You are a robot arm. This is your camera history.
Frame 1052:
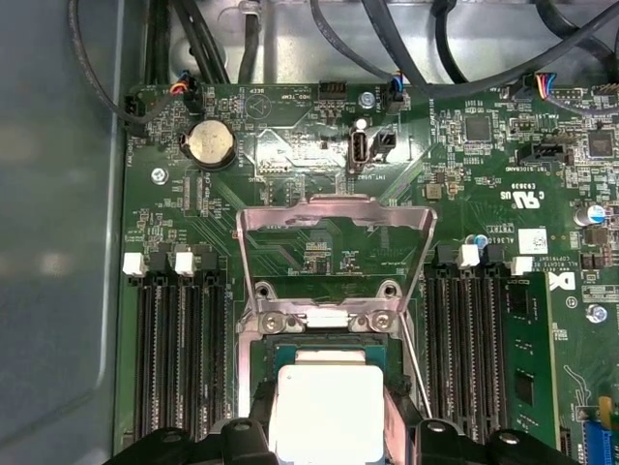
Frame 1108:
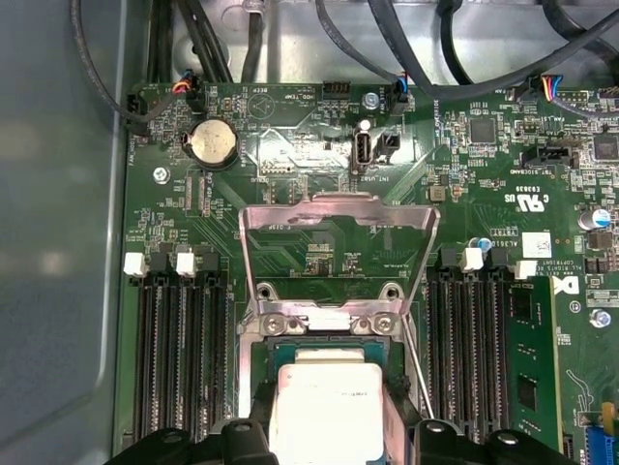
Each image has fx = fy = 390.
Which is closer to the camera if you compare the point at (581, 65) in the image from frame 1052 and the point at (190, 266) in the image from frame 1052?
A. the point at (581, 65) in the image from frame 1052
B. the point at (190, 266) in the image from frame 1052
B. the point at (190, 266) in the image from frame 1052
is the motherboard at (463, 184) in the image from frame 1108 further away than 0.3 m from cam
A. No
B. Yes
A. No
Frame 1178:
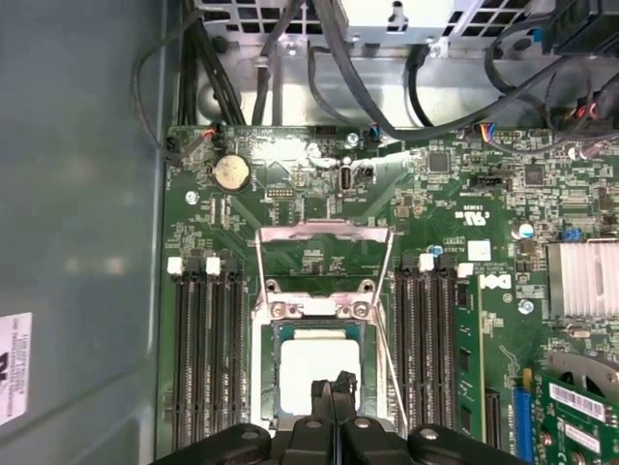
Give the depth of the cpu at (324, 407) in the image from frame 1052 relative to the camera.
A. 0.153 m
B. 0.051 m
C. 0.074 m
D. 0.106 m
A. 0.153 m
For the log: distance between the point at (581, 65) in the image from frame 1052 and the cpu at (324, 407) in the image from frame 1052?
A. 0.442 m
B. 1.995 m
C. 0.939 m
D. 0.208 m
D. 0.208 m
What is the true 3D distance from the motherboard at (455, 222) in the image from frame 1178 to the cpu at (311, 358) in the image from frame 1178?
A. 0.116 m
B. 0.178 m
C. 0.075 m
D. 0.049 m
A. 0.116 m
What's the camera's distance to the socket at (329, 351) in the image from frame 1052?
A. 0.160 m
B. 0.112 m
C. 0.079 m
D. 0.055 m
A. 0.160 m
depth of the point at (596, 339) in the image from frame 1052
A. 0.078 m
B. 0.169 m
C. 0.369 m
B. 0.169 m
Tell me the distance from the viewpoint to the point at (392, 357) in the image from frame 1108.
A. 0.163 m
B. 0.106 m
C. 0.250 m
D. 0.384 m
A. 0.163 m
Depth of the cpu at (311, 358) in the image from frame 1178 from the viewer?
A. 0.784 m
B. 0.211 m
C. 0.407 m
B. 0.211 m
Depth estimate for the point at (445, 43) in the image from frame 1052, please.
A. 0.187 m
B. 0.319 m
A. 0.187 m
